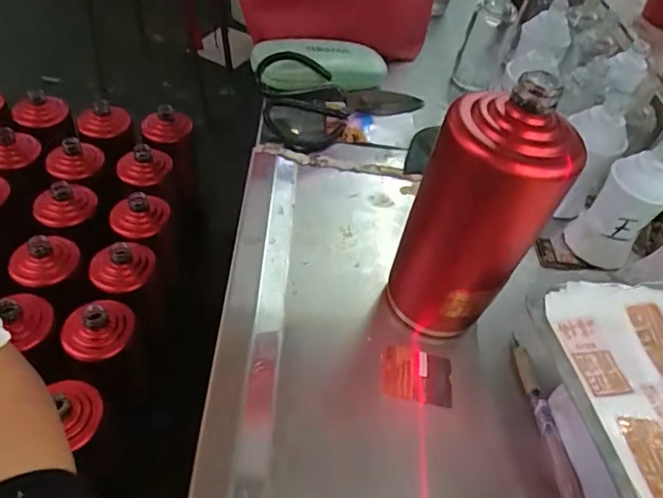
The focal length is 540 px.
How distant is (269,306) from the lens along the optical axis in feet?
1.31

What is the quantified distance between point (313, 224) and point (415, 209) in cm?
11.8

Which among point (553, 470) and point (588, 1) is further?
point (588, 1)

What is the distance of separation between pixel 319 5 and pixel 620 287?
18.51 inches

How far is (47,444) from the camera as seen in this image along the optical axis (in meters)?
0.29

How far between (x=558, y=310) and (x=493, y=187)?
114mm

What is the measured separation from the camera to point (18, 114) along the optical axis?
79.8 centimetres

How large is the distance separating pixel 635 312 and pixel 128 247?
1.753 feet

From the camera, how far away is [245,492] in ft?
1.00

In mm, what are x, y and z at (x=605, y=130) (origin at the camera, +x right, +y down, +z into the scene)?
(238, -103, 464)

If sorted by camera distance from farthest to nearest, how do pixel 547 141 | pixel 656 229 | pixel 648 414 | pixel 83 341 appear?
pixel 83 341, pixel 656 229, pixel 648 414, pixel 547 141

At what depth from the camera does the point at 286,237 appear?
44.2 cm

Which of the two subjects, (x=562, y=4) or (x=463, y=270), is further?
(x=562, y=4)

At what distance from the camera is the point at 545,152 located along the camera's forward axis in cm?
29.5

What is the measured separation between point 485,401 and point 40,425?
282 millimetres

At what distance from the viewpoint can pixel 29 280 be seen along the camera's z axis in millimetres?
632

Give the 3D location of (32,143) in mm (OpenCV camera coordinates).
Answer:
(-429, -150, 767)

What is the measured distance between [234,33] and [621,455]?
4.971 ft

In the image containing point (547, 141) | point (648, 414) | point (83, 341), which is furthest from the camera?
point (83, 341)

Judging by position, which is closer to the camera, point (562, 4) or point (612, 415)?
point (612, 415)

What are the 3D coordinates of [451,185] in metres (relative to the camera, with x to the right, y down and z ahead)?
(0.074, -0.039, 0.330)

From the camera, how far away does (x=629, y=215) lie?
449mm

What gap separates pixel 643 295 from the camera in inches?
15.36
